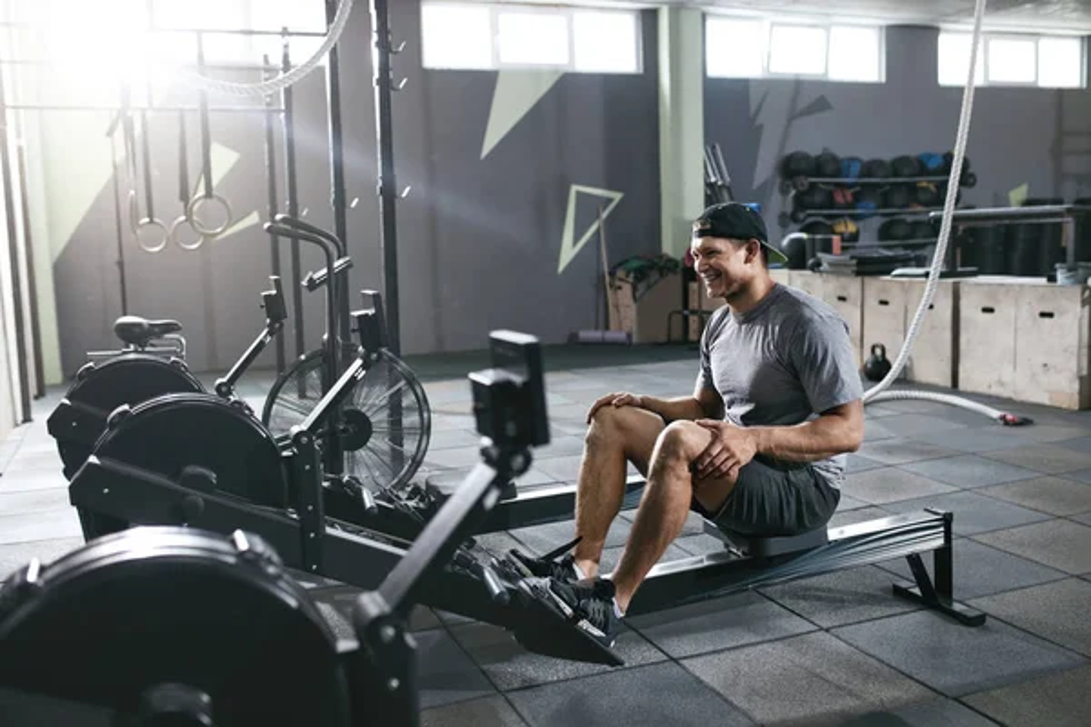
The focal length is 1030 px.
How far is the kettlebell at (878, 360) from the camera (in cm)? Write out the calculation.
Endpoints: (877, 342), (877, 382)
Actual span ~ 24.8 cm
Span in pixels = 382 - 342 = 40 px
Distance = focal length * actual span / span in pixels = 1030 * 24.8 / 40 = 638.6 cm
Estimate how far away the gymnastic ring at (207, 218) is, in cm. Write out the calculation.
Endpoints: (212, 193), (212, 238)
Actual span ~ 21.8 cm
Span in pixels = 238 - 193 = 45 px
Distance = focal length * actual span / span in pixels = 1030 * 21.8 / 45 = 499.0 cm
